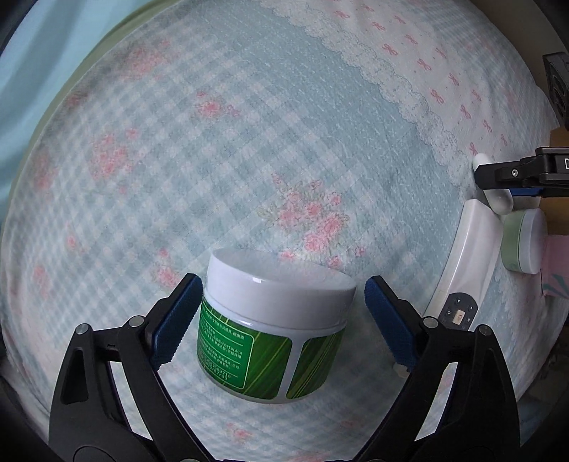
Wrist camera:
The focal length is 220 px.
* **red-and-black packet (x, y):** not in this picture
* **green label in view:** yep
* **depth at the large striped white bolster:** not visible
